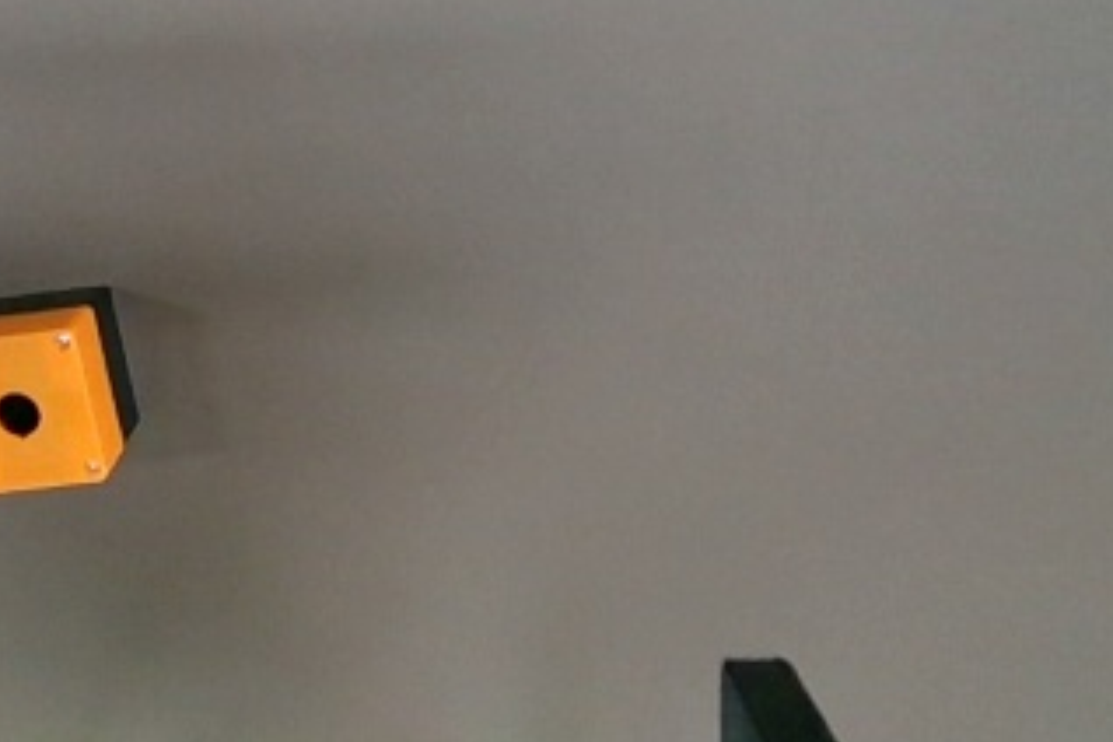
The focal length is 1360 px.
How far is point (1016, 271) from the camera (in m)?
0.655
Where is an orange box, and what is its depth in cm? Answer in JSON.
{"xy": [29, 379], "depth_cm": 63.0}
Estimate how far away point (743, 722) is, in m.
0.140
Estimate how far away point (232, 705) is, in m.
0.747
